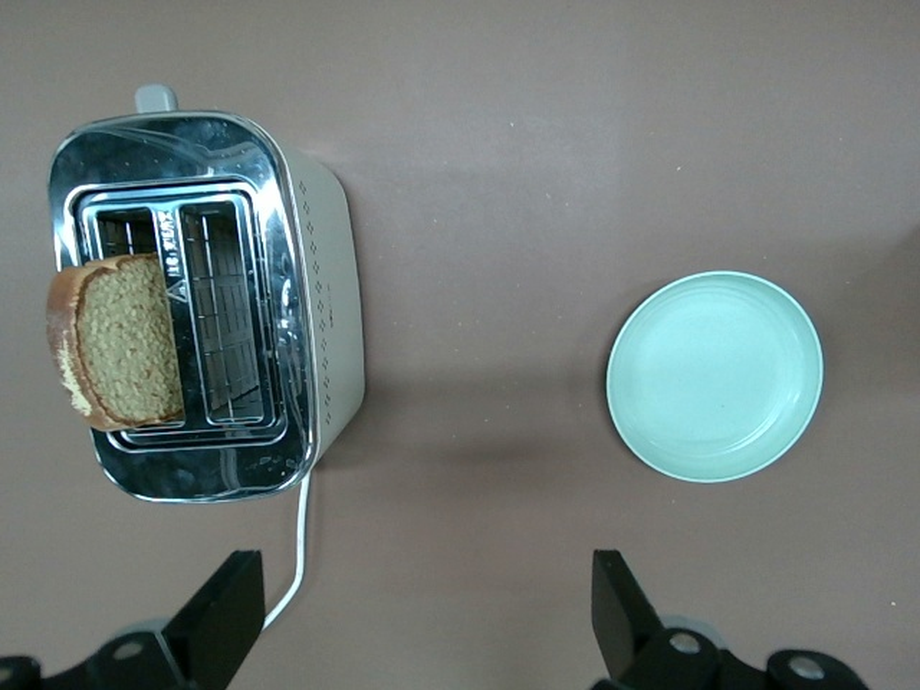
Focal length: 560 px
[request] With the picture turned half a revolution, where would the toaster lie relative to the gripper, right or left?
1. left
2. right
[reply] 2.
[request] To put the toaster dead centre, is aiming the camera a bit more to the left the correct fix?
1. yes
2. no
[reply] 1.
